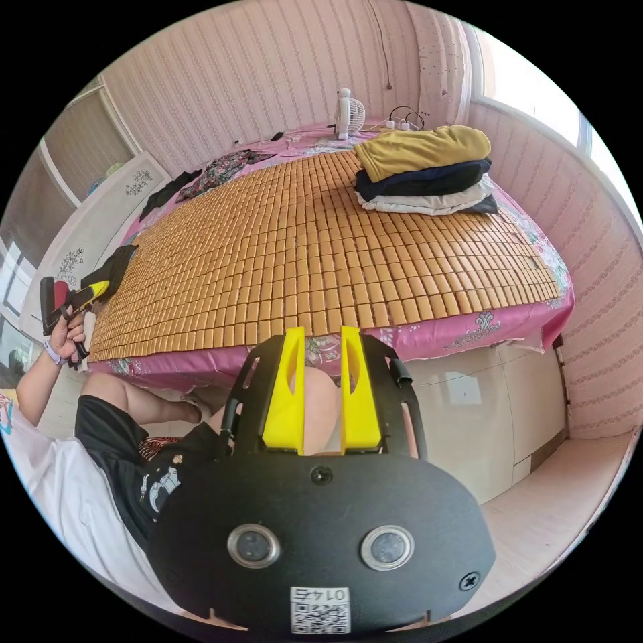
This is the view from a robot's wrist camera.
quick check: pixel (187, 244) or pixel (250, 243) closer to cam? pixel (250, 243)
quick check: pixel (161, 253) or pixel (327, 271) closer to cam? pixel (327, 271)
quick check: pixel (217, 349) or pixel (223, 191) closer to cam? pixel (217, 349)
